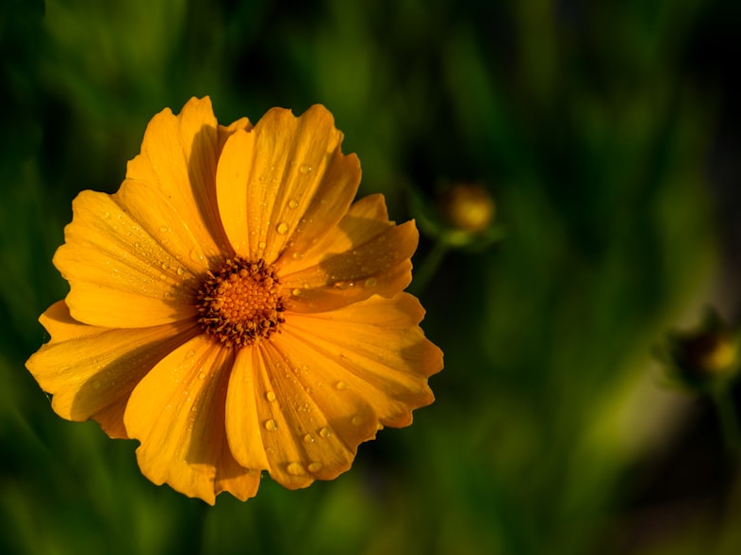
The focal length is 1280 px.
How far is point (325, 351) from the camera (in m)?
0.160
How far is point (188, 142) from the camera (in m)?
0.154
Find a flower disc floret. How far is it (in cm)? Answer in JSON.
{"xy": [240, 302], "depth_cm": 15.9}
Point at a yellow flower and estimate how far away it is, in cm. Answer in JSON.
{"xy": [238, 307], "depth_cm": 15.9}
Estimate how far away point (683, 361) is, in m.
0.196
